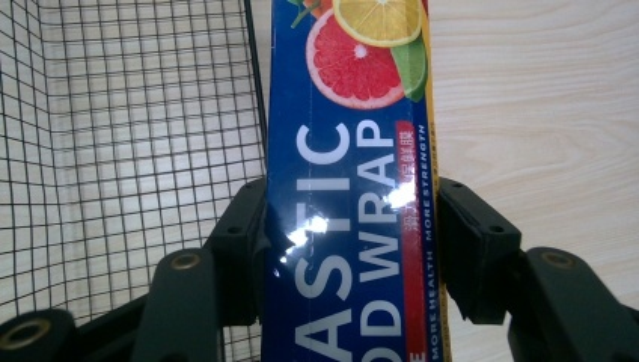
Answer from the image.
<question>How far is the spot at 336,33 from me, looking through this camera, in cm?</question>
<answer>Looks like 8.6 centimetres.</answer>
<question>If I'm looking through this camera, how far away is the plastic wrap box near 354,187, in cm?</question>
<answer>That's 7.6 centimetres.</answer>
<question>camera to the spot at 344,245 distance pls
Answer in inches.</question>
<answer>Roughly 2.9 inches from the viewpoint.</answer>
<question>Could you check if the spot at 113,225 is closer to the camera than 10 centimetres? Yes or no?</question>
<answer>no</answer>
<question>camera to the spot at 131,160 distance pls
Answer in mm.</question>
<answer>Approximately 236 millimetres.</answer>
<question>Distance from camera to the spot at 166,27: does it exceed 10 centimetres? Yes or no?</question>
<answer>yes</answer>
